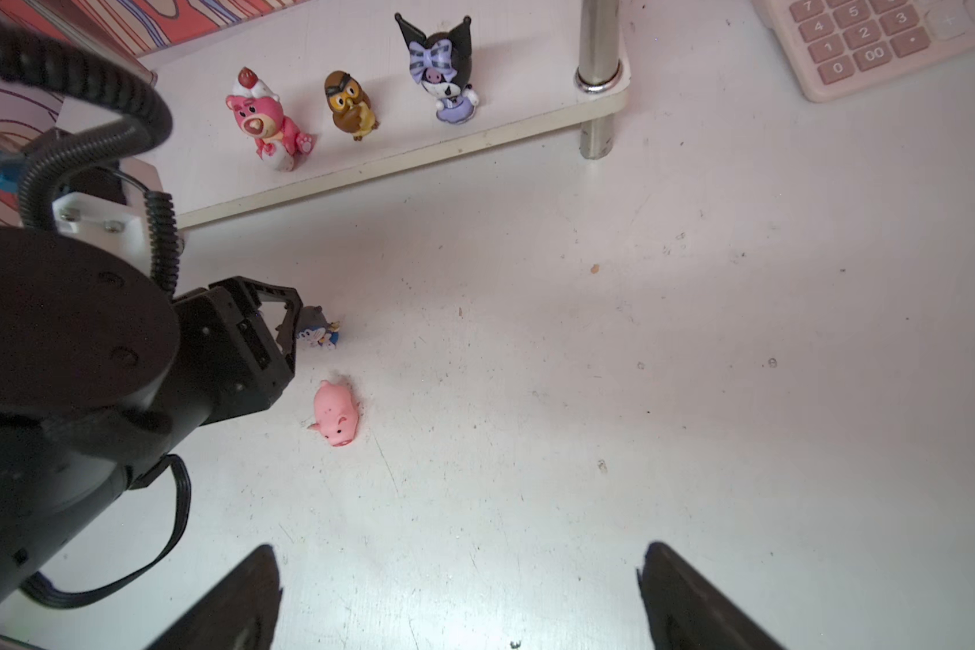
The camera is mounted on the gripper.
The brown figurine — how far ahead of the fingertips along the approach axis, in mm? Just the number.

276

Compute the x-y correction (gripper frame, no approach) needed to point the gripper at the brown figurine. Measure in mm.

83 left and 107 up

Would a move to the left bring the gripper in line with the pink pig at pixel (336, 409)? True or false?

true

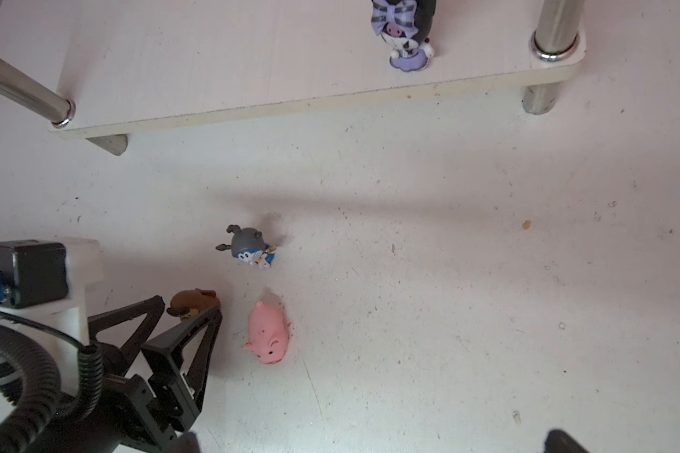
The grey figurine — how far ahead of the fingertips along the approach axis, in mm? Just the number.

220

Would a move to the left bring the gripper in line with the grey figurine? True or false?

true

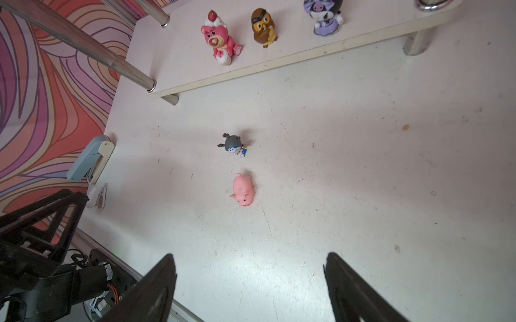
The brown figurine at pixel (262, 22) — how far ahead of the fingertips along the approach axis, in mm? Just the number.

234

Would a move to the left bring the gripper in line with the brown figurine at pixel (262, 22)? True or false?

false

